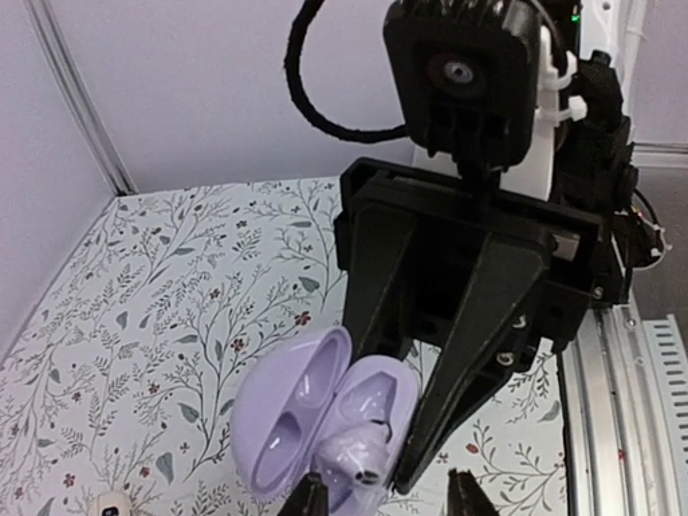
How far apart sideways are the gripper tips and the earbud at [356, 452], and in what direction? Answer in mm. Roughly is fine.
Left 7 mm.
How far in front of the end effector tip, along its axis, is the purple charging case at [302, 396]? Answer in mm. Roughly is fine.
19 mm.
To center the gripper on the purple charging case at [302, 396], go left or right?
Left.
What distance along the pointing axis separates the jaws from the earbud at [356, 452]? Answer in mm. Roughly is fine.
8 mm.
